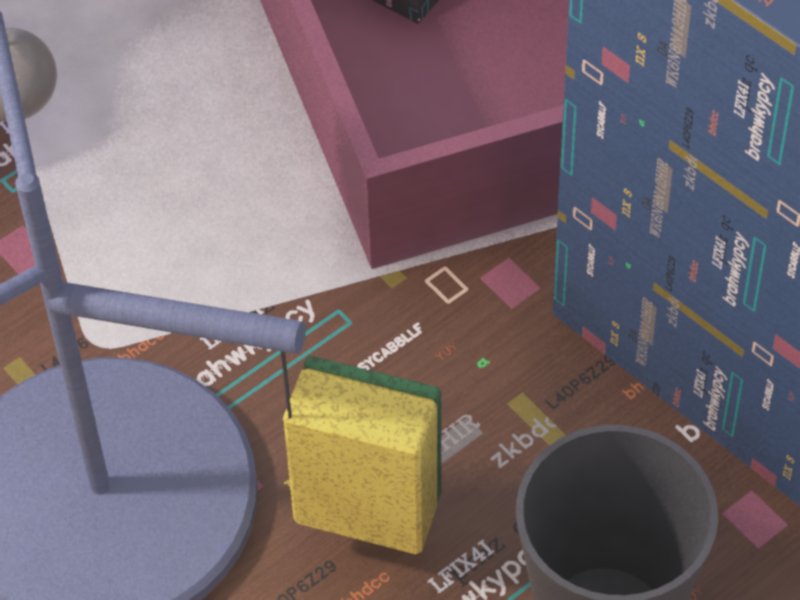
[INFO] the surface at x=444, y=465 observed depth: 47 inches
[INFO] the surface at x=532, y=203 or the surface at x=345, y=464 in front: The surface at x=345, y=464
[INFO] estimated depth of the sponge at x=364, y=454: 42 inches
[INFO] camera-to-surface at x=617, y=394 distance: 47 inches
[INFO] the surface at x=164, y=551 camera depth: 45 inches
[INFO] the surface at x=664, y=134 range from camera: 41 inches
